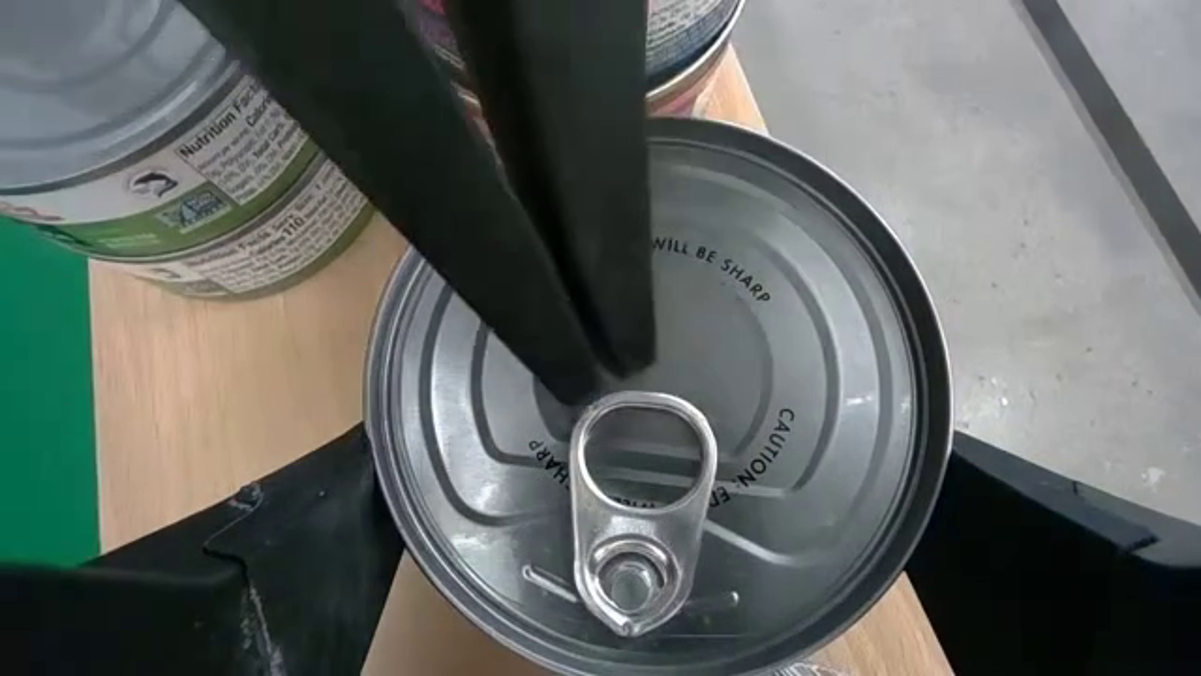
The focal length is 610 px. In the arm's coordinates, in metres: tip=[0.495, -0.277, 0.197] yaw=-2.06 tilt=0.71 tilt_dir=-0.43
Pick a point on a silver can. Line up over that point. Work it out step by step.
Silver can: at (789, 376)
Spot straight below the gripper: (659, 443)
Offset right in the picture ≈ 0.018 m
Offset up in the picture ≈ 0.005 m
Picture right, in the arm's axes = (cos(yaw), sin(yaw)) = (cos(-2.06), sin(-2.06)) = (-0.470, -0.883)
Picture up, in the arm's axes = (-sin(yaw), cos(yaw)) = (0.883, -0.470)
Move = offset right * picture right + offset up * picture up = 0.018 * (-0.470, -0.883) + 0.005 * (0.883, -0.470) = (-0.004, -0.018) m
Target = tip + move = (0.495, -0.277) + (-0.004, -0.018) = (0.491, -0.295) m
Distance to move = sqrt((-0.004)^2 + (-0.018)^2) = 0.018 m
Lined up already (within 0.02 m)? 0.018 < 0.02, so yes
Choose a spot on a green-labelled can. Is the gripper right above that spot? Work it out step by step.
Green-labelled can: at (207, 169)
Spot straight below the gripper: (659, 443)
Offset right in the picture ≈ -0.088 m
Offset up in the picture ≈ 0.053 m
Picture right, in the arm's axes = (cos(yaw), sin(yaw)) = (cos(-2.06), sin(-2.06)) = (-0.470, -0.883)
Picture up, in the arm's axes = (-sin(yaw), cos(yaw)) = (0.883, -0.470)
Move = offset right * picture right + offset up * picture up = -0.088 * (-0.470, -0.883) + 0.053 * (0.883, -0.470) = (0.088, 0.053) m
Target = tip + move = (0.495, -0.277) + (0.088, 0.053) = (0.583, -0.224) m
Distance to move = sqrt(0.088^2 + 0.053^2) = 0.103 m
Lined up (within 0.02 m)? 0.103 >= 0.02, so no
